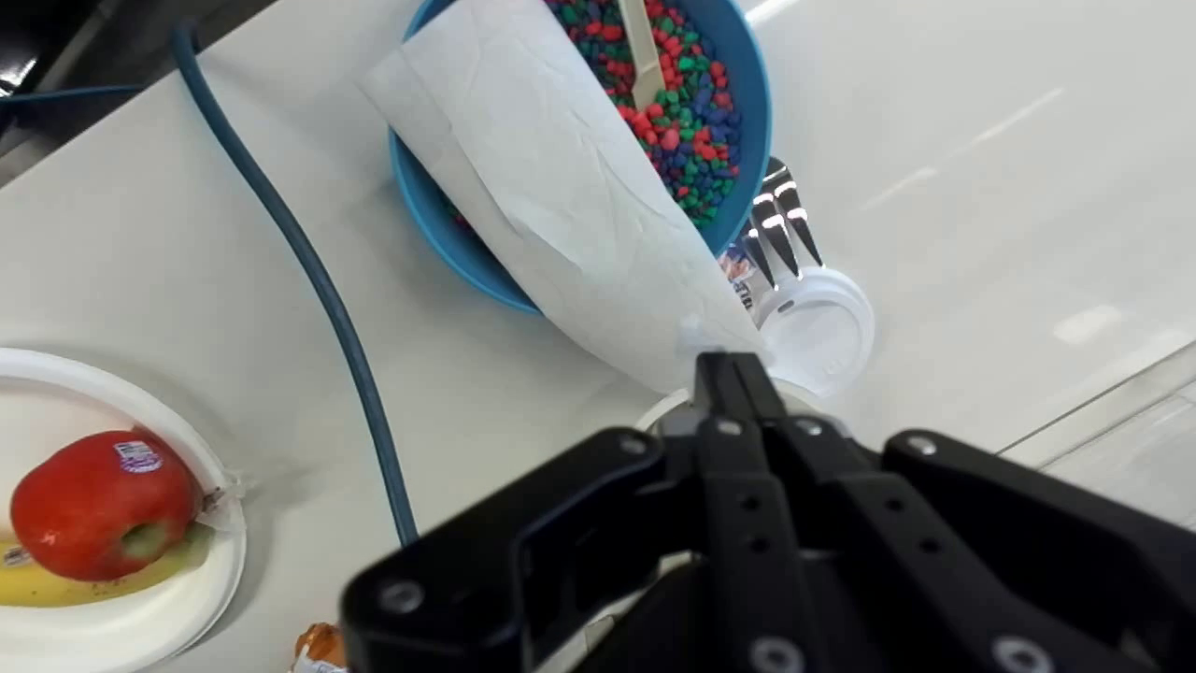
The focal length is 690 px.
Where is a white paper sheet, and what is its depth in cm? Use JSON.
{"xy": [488, 94], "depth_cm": 29.4}
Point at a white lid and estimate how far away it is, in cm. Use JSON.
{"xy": [816, 319], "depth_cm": 41.3}
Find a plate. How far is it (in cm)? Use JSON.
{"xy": [64, 400], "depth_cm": 38.6}
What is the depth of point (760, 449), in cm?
12.4
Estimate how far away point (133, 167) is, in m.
0.353
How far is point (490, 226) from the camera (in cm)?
31.3
